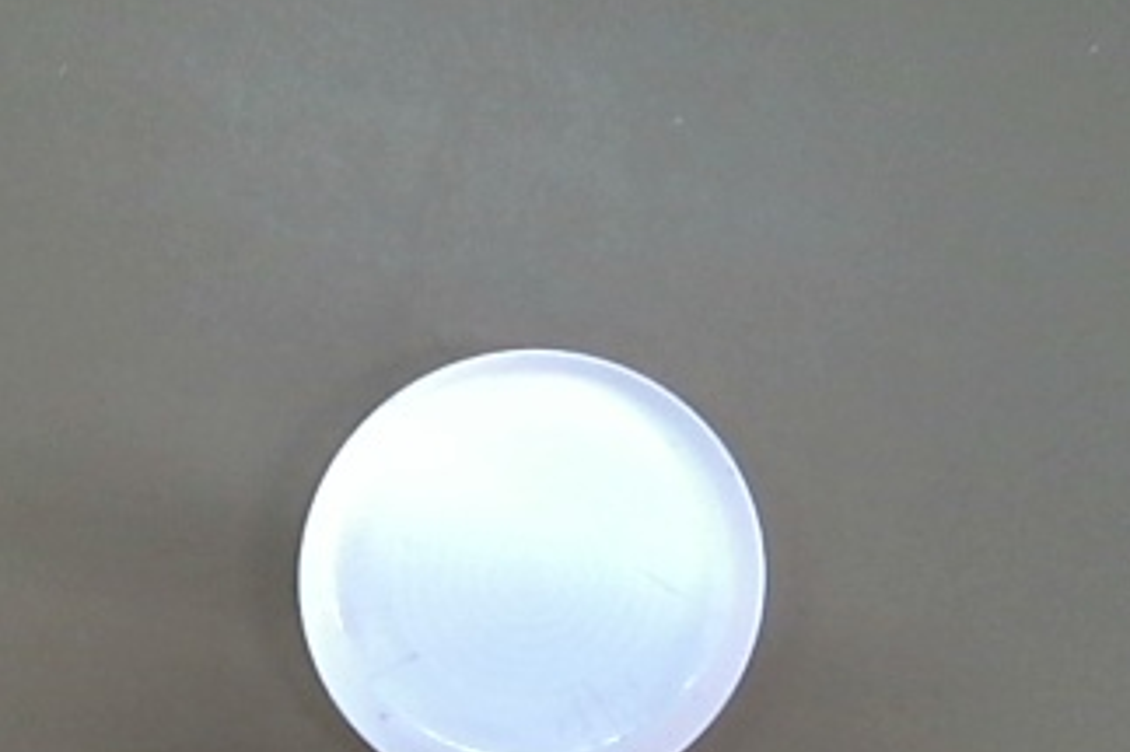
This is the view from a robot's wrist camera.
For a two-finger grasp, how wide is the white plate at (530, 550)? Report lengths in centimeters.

Around 18.5 cm, I'd say.

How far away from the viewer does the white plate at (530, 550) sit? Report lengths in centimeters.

Depth: 55.0 cm.

